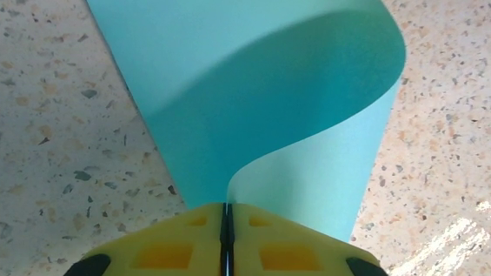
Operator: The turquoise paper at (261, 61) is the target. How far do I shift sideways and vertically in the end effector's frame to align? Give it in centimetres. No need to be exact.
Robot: right by 1 / up by 3
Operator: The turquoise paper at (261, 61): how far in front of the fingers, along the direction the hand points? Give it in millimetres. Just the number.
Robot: 48
